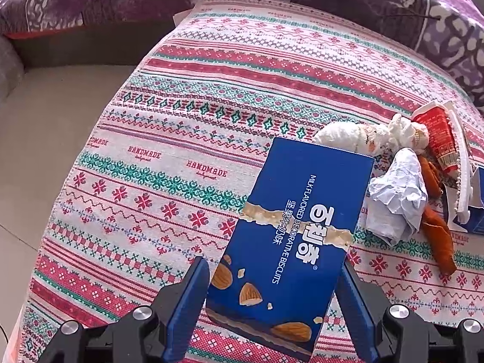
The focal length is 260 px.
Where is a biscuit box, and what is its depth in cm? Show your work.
Location: (274, 279)
Edges: (236, 223), (343, 261)
Size in the image = √((343 - 236)² + (261 - 223)²) = 114 px
True size ≈ 5.0 cm
Depth = focal length · true size / size in the image = 260 · 5.0 / 114 = 11.4 cm
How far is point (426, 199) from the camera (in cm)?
20.4
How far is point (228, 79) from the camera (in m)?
0.286
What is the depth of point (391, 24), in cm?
37.8
